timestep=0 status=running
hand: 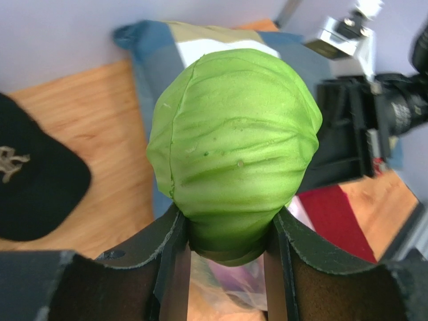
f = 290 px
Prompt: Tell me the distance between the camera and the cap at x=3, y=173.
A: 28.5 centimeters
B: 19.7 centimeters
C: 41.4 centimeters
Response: C: 41.4 centimeters

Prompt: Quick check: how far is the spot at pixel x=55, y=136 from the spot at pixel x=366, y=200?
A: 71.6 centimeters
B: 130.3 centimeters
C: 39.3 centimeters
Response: A: 71.6 centimeters

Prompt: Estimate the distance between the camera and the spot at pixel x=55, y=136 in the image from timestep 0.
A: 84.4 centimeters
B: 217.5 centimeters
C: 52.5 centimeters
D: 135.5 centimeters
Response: C: 52.5 centimeters

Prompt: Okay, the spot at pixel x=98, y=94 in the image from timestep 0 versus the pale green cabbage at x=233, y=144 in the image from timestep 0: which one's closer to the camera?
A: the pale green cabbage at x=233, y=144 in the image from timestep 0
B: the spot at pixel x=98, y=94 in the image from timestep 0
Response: A: the pale green cabbage at x=233, y=144 in the image from timestep 0

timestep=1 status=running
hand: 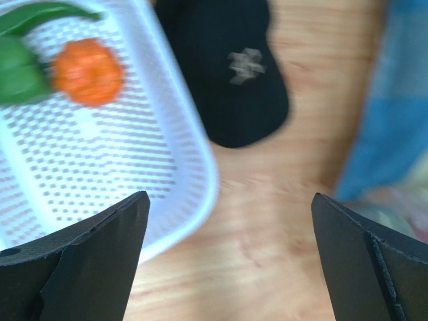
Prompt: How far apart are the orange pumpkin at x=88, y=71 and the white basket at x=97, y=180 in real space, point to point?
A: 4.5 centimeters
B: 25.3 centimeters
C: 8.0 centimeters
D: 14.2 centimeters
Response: D: 14.2 centimeters

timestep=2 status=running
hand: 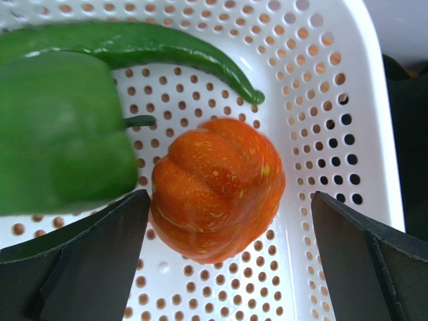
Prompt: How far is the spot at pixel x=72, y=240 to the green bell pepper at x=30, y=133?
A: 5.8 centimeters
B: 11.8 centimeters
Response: A: 5.8 centimeters

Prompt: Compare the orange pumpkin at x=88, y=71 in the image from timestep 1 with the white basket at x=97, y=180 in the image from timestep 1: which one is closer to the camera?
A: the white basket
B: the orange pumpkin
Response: B: the orange pumpkin

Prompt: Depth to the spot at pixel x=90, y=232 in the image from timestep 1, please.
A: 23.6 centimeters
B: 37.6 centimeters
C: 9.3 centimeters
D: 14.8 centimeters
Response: C: 9.3 centimeters

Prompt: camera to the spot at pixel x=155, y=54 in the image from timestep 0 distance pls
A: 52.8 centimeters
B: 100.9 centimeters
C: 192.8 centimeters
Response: A: 52.8 centimeters

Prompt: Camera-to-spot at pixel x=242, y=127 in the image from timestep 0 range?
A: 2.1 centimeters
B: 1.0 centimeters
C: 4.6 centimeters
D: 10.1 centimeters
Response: D: 10.1 centimeters

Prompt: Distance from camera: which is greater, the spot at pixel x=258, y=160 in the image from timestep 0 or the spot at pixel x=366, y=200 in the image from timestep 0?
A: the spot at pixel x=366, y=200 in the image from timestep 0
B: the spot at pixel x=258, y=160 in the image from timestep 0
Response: A: the spot at pixel x=366, y=200 in the image from timestep 0

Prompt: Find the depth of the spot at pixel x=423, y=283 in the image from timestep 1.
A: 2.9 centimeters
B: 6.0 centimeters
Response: B: 6.0 centimeters

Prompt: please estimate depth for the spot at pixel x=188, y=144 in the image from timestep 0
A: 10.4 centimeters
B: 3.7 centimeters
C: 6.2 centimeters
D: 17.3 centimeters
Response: A: 10.4 centimeters

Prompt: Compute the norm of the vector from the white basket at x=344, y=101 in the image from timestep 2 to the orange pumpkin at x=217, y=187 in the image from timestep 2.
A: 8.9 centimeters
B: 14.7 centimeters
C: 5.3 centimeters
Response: A: 8.9 centimeters

